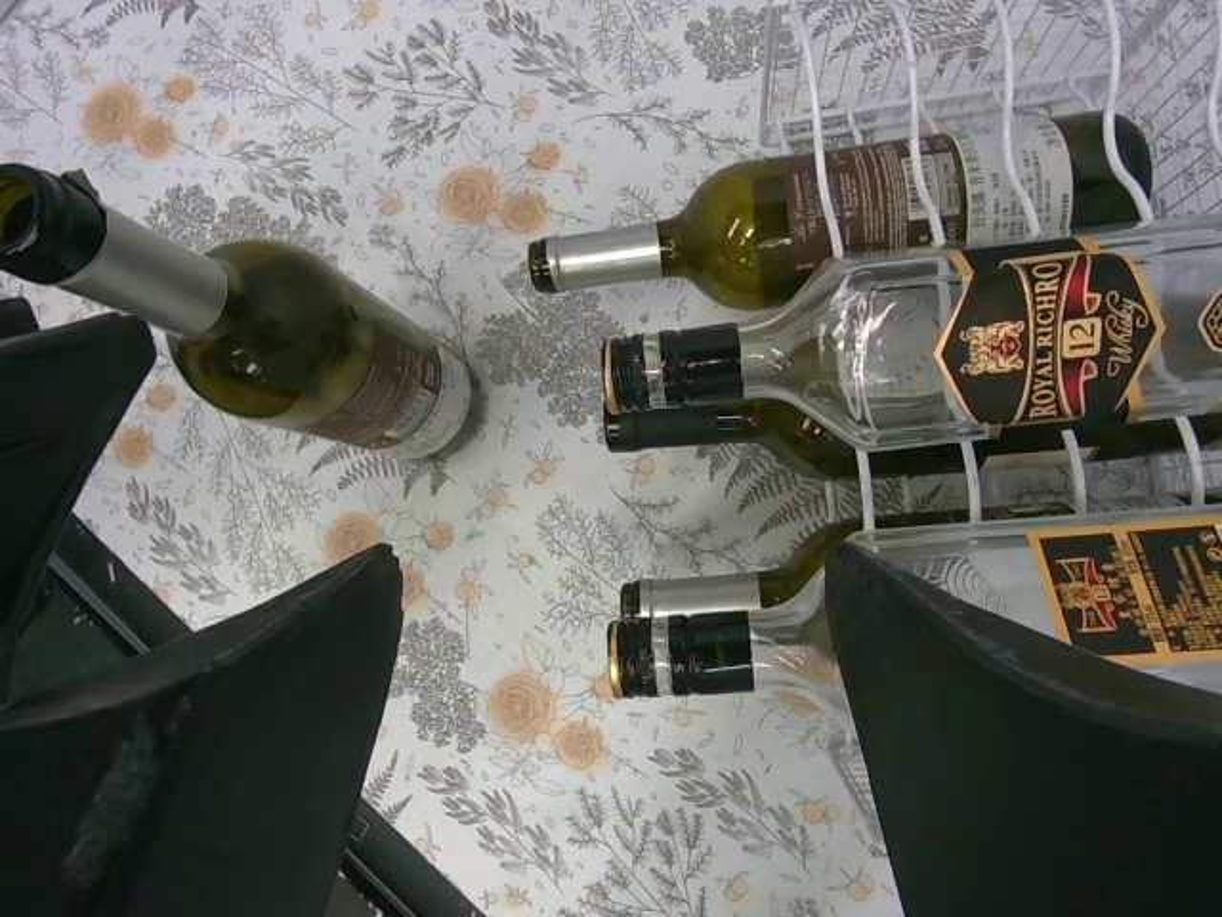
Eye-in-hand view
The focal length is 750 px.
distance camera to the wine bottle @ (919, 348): 243 mm.
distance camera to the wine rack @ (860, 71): 460 mm.
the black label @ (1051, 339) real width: 69 mm.
